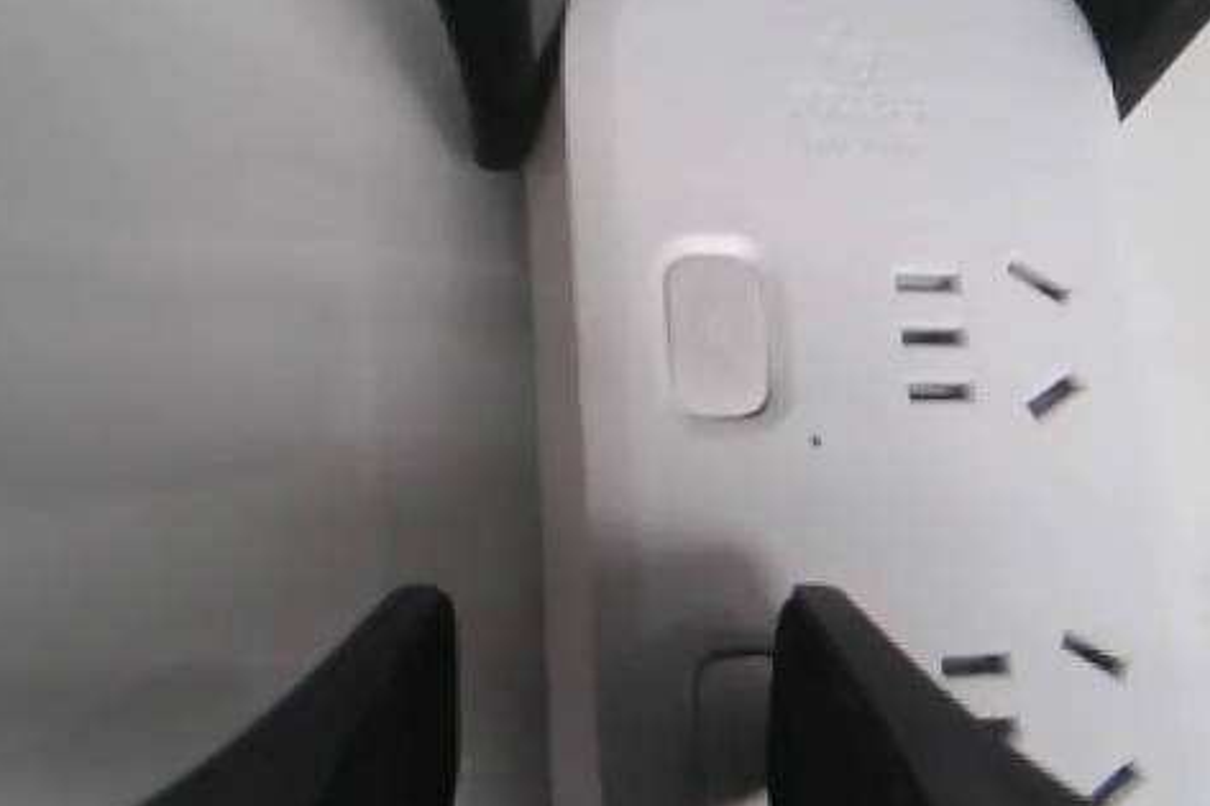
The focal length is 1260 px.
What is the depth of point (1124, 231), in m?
0.151
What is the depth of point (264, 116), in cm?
15.7
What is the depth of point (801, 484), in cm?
13.3
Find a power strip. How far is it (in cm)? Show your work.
Pixel: (837, 336)
Edge pixels: (545, 499), (1156, 476)
Span in the image = √((1156 − 545)² + (499 − 476)²) = 611 px
True span ≈ 6.9 cm
Distance = focal length × true span / span in the image = 1260 × 6.9 / 611 = 14.2 cm
